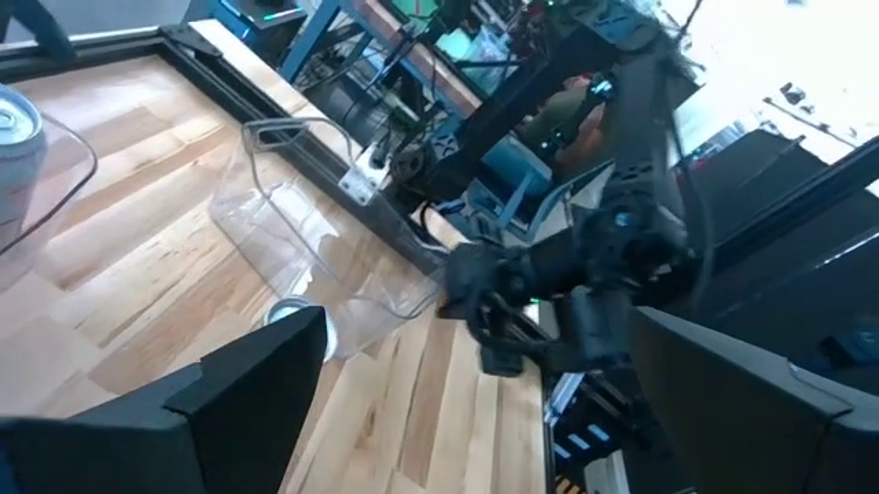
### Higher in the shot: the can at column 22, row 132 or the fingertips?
the can at column 22, row 132

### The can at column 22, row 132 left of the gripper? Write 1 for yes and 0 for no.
1

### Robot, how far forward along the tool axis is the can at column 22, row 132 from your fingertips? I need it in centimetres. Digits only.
16.4

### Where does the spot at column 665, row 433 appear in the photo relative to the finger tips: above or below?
below

